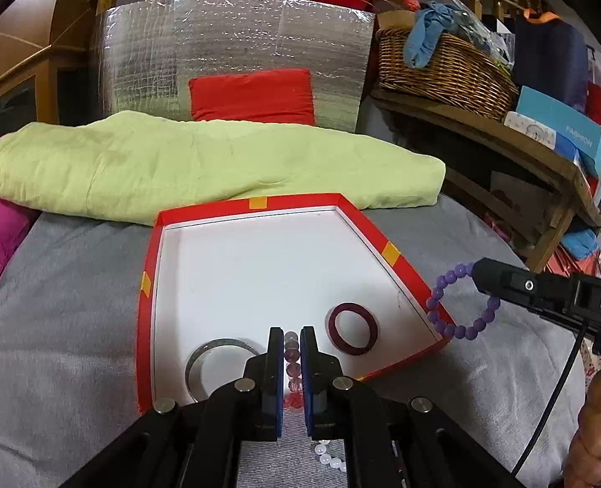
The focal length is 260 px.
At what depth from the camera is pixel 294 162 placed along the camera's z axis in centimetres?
40.1

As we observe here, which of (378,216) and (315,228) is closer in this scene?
(315,228)

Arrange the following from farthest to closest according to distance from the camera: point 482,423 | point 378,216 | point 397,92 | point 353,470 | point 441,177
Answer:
point 397,92 > point 441,177 > point 378,216 > point 482,423 > point 353,470

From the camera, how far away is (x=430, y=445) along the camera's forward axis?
0.045 m

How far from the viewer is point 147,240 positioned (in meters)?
0.296

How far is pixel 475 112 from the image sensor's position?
529 millimetres

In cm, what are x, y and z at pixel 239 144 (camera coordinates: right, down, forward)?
(-9.5, -16.0, 38.2)

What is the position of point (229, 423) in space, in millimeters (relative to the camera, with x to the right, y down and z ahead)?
(-19, 49, 56)

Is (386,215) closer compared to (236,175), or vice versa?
(236,175)

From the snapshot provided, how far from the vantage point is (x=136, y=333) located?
6.07 inches

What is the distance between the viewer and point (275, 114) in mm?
748

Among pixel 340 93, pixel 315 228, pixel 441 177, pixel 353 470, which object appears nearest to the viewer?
pixel 353 470

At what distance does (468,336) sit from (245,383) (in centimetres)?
13.9

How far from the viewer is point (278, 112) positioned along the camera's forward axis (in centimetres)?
74.9

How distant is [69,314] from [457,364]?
15.67 inches

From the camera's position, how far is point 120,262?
0.254m

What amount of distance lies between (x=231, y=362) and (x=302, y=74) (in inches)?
35.53

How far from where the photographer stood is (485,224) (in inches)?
20.10

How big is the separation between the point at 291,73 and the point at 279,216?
67.5 cm

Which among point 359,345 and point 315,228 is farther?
point 315,228

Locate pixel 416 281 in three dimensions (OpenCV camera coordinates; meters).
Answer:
(0.123, 0.037, 0.250)

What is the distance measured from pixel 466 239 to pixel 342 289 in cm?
31.8

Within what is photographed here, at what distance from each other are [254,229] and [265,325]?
0.149 metres
